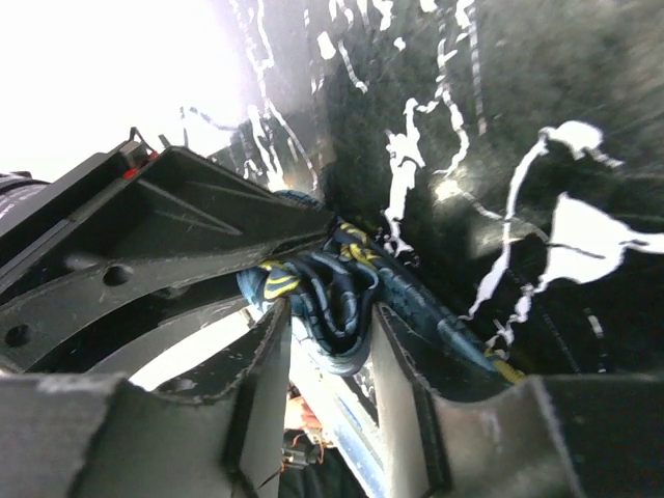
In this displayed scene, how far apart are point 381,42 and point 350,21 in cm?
1.2

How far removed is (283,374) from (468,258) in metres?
0.066

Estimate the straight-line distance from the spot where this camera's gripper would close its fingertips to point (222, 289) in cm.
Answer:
5.1

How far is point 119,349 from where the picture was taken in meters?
0.159

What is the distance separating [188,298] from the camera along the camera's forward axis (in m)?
0.171

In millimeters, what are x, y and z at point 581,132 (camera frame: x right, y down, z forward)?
(37, -18, 61)

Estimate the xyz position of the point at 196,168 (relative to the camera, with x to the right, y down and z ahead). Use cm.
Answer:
(-5.9, -3.6, 17.2)

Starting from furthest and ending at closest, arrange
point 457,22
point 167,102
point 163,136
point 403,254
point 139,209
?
point 163,136 > point 167,102 > point 139,209 > point 403,254 > point 457,22

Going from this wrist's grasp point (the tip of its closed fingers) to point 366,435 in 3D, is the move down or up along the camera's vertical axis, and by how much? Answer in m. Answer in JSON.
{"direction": "down", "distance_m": 0.154}

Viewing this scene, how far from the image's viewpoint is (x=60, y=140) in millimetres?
710

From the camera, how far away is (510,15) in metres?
0.061

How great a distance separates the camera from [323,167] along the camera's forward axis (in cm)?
15.3

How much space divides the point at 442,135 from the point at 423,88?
0.011m

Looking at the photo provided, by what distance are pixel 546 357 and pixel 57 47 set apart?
0.782 m

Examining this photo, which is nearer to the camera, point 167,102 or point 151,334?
point 151,334

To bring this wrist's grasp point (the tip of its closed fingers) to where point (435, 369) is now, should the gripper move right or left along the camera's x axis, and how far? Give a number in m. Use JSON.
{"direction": "right", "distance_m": 0.023}

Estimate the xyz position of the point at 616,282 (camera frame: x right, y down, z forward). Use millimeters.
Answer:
(49, 5, 70)

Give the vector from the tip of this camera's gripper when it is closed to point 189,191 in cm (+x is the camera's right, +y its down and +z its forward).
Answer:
(-5.9, -4.5, 2.0)

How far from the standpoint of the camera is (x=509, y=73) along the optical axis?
0.066m

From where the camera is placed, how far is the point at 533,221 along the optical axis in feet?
0.258

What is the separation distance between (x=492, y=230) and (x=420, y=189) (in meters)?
0.023

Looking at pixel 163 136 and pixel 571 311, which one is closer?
pixel 571 311

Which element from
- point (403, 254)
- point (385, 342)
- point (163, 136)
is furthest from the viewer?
point (163, 136)

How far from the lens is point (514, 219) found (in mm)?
83

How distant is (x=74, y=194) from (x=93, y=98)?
671 millimetres

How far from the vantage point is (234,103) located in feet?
0.676

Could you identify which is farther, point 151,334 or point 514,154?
point 151,334
